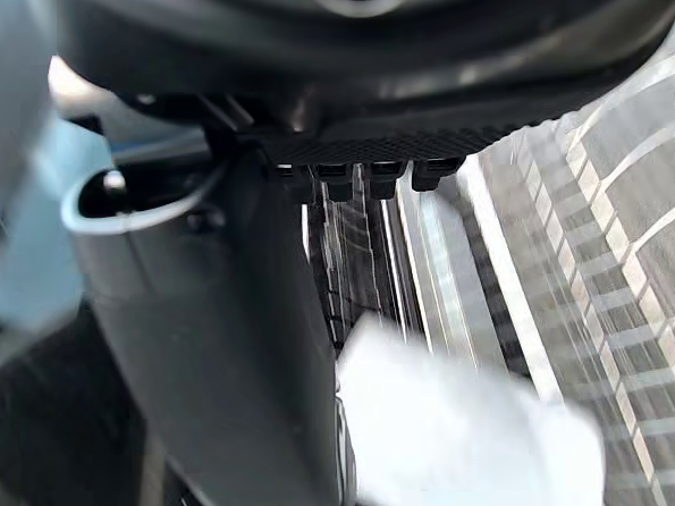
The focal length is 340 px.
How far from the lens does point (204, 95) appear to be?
49 millimetres

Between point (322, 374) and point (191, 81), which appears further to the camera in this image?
point (322, 374)

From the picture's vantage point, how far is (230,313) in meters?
0.05

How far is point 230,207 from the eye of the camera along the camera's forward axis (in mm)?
50

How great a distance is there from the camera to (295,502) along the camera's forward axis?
0.07 m

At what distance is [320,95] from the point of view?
0.05 m

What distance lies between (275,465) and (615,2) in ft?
0.29

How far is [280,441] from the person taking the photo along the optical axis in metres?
0.06

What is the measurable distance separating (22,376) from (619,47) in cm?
23.3

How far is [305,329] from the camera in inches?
2.61

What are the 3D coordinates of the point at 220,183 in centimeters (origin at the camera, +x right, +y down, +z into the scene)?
(-1.6, -1.0, 4.9)

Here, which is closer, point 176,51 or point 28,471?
point 176,51

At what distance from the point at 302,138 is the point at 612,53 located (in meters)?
0.05

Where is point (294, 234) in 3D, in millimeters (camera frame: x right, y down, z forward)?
(-8, -4, 69)

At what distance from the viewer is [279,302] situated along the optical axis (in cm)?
5.8

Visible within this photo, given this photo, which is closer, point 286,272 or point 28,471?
point 286,272

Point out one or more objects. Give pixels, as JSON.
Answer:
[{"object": "cup", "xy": [471, 436]}]

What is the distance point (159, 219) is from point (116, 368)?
0.588 feet
